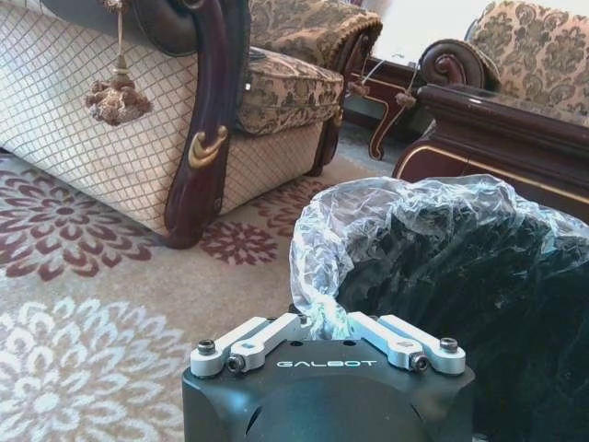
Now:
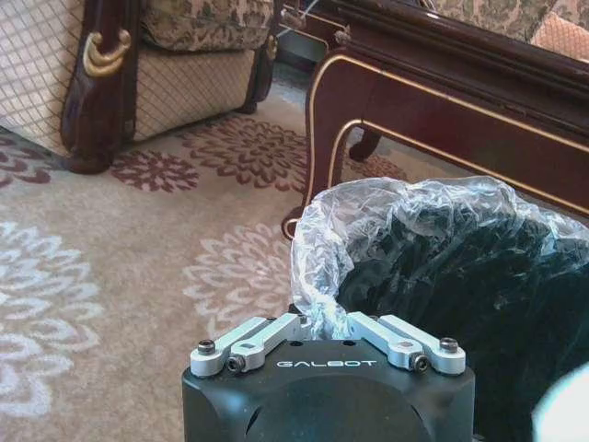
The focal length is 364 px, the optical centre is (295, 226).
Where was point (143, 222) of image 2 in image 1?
[233, 298]
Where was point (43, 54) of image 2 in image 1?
[156, 152]
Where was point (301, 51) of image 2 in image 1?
[360, 108]
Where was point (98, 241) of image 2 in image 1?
[196, 320]
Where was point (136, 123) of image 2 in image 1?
[223, 200]
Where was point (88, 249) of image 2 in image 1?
[189, 328]
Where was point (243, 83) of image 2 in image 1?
[312, 150]
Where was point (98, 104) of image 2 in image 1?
[197, 190]
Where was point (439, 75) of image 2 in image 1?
[530, 164]
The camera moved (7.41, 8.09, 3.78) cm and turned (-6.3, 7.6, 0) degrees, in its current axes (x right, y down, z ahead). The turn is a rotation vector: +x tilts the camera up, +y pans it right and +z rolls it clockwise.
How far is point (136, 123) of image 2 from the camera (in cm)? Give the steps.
Same point in image 1: (223, 200)
Lens distortion: small
With the camera's turn undone = (223, 200) rotated by (6.3, -7.6, 0) degrees = (170, 158)
Parallax in y = 158 − 123 = 35 px
Pixels from centre = 158 − 226 = -68 px
Depth = (focal length × move down − pixels from centre × move ahead) ÷ parallax = (364 × 8.09 − (-68) × 3.78) ÷ 35 = (2944.76 − (-257.04)) ÷ 35 = 3201.8 ÷ 35 = 91.5 cm
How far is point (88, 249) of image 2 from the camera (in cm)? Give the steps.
Same point in image 1: (189, 328)
Lens distortion: small
With the camera's turn undone = (189, 328) rotated by (6.3, -7.6, 0) degrees = (138, 290)
Parallax in x = 138 − 88 = 50 px
Pixels from centre = 138 − 295 = -157 px
Depth = (focal length × move right − pixels from centre × move ahead) ÷ parallax = (364 × 7.41 − (-157) × 3.78) ÷ 50 = (2697.24 − (-593.46)) ÷ 50 = 3290.7 ÷ 50 = 65.8 cm
